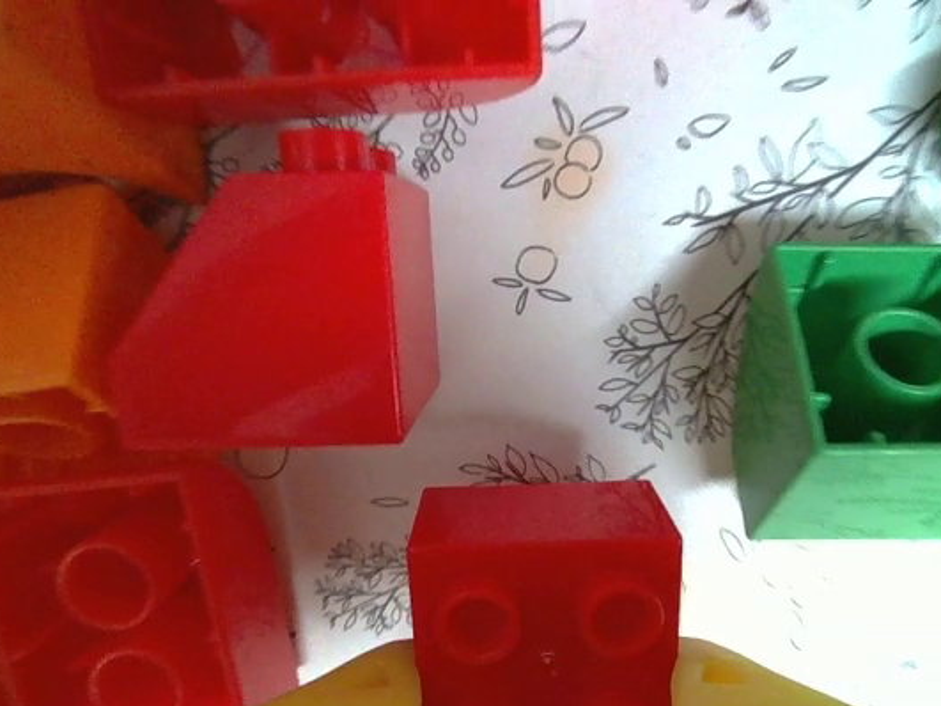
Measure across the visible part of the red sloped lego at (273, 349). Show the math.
Physical size ≈ 2.8 cm
Edge pixels: (269, 174), (276, 445)
Size in pixels = √((276 − 269)² + (445 − 174)²) = 271 px
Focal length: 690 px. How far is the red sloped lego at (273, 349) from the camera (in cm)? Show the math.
Distance from the camera = focal length × physical size ÷ size in pixels = 690 × 2.8 ÷ 271 = 7.1 cm
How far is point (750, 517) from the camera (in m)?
0.101
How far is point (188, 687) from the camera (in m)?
0.096
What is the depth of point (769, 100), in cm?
9.5
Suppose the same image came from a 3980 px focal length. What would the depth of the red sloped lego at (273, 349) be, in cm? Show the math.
Distance from the camera = focal length × physical size ÷ size in pixels = 3980 × 2.8 ÷ 271 = 41.1 cm
